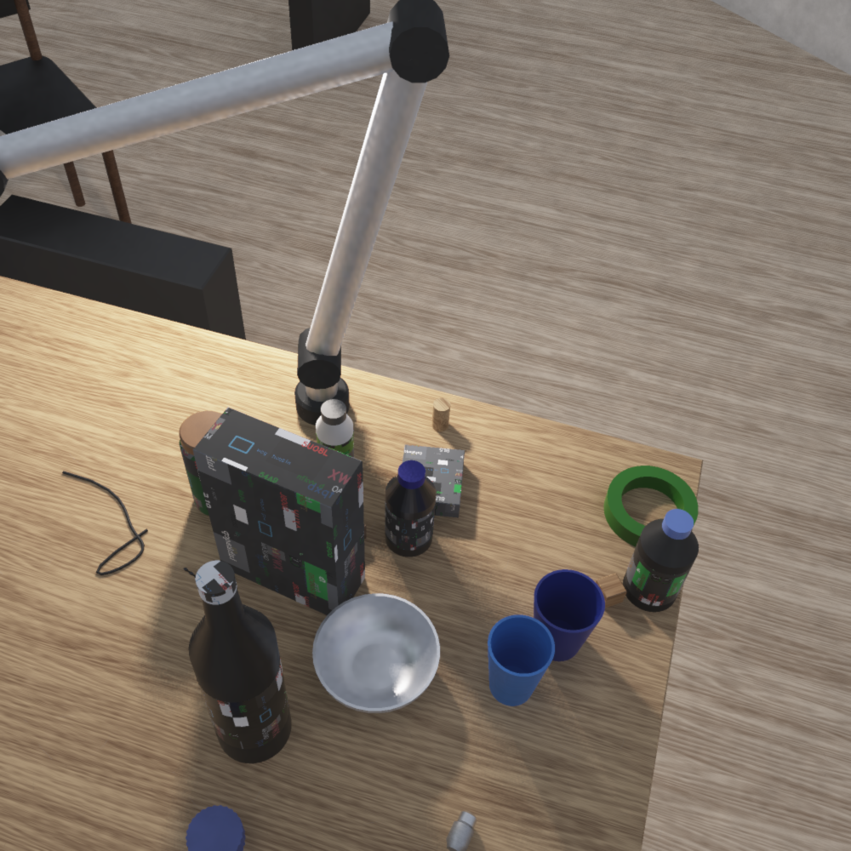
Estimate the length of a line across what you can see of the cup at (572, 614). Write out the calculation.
True size ≈ 8.0 cm
Opposite edges: (553, 571), (584, 642)
Size in the image = √((584 − 553)² + (642 − 571)²) = 77 px
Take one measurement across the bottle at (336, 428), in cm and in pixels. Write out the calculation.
True size ≈ 4.4 cm
Opposite edges: (316, 428), (352, 428)
Size in the image = 352 − 316 = 36 px
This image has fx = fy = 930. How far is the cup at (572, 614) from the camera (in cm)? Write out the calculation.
Depth = focal length × true size / size in the image = 930 × 8.0 / 77 = 96.6 cm
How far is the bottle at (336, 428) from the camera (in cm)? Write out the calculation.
Depth = focal length × true size / size in the image = 930 × 4.4 / 36 = 113.7 cm
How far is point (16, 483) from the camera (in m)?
1.144
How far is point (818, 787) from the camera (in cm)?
174.5
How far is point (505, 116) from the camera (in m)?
3.147
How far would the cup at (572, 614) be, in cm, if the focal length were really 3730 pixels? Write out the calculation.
Depth = focal length × true size / size in the image = 3730 × 8.0 / 77 = 387.5 cm
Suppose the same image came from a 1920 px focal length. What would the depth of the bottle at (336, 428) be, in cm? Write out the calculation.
Depth = focal length × true size / size in the image = 1920 × 4.4 / 36 = 234.7 cm
